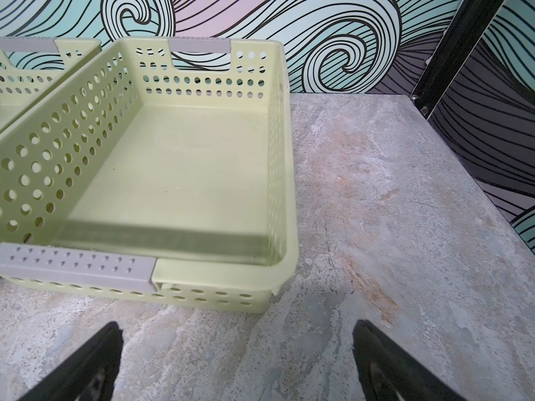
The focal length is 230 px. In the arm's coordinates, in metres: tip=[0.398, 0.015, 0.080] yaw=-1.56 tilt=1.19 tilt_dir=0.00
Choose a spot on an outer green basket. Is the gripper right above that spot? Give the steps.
Outer green basket: at (128, 194)
Going straight down, the gripper lands at: (233, 367)
Offset right in the image ≈ -0.107 m
Offset up in the image ≈ 0.139 m
Image right, in the arm's axes = (cos(yaw), sin(yaw)) = (cos(-1.56), sin(-1.56)) = (0.011, -1.000)
Image up, in the arm's axes = (-sin(yaw), cos(yaw)) = (1.000, 0.011)
Move = offset right × image right + offset up × image up = -0.107 × (0.011, -1.000) + 0.139 × (1.000, 0.011) = (0.138, 0.109) m
New position = tip + move = (0.398, 0.015) + (0.138, 0.109) = (0.536, 0.124) m
Distance to move = √(0.138² + 0.109²) = 0.176 m
Lined up (within 0.02 m)? 0.176 ≥ 0.02, so no
